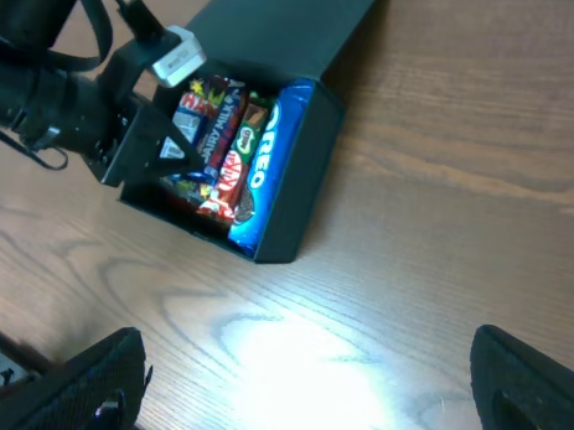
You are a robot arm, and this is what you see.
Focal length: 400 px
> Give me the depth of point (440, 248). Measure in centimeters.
Approximately 37.9cm.
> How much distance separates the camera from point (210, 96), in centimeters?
46.5cm from the camera.
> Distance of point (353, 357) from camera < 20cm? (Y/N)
N
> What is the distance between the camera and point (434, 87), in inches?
It's 15.6in away.
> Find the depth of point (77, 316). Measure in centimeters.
Roughly 59.1cm from the viewpoint.
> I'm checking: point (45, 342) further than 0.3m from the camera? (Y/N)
Y
